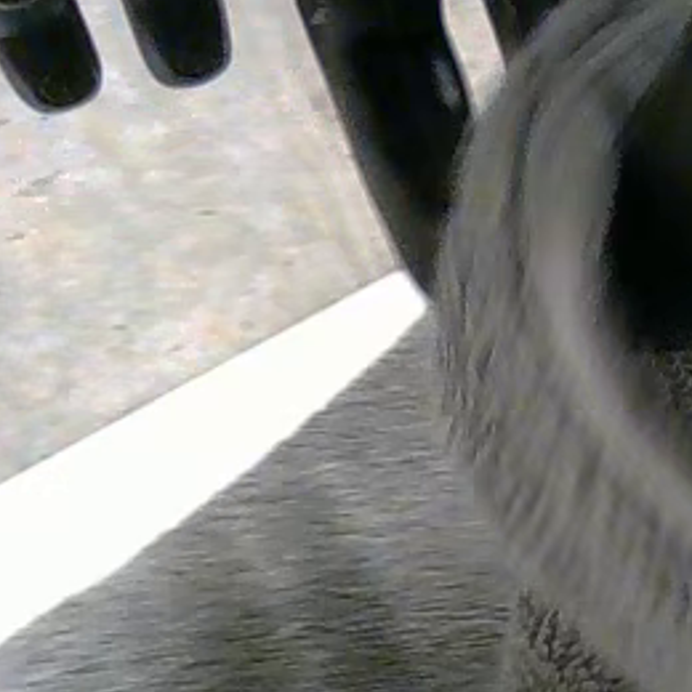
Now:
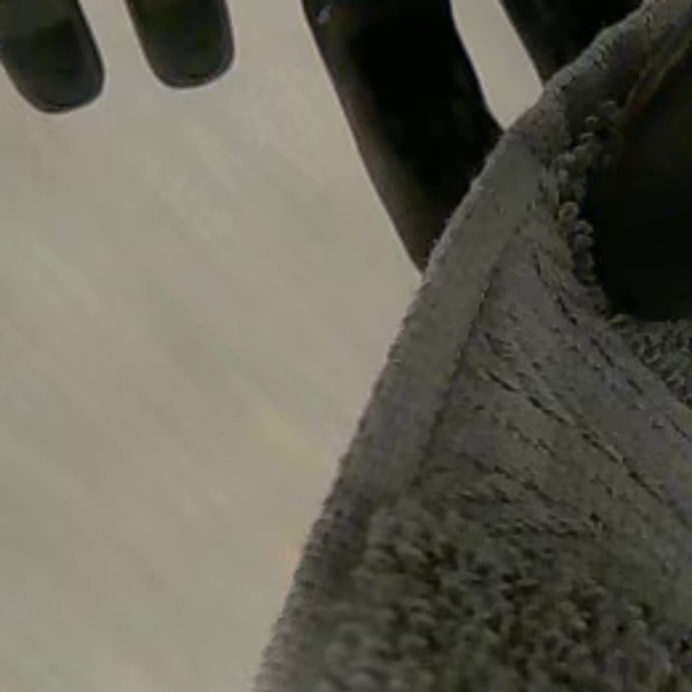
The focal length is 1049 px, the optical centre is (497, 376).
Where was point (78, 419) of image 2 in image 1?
out of view
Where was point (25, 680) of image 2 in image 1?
out of view
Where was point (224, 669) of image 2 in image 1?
out of view
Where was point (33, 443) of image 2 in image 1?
out of view
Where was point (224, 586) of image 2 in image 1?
out of view
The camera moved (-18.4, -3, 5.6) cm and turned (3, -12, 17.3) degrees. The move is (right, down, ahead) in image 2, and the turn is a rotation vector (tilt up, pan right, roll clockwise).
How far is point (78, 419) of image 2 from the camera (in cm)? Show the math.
Same point in image 1: out of view, so can't triangulate
Estimated depth ≈ 52.3 cm
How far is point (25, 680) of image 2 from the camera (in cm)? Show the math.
Same point in image 1: out of view, so can't triangulate
Estimated depth ≈ 52.2 cm
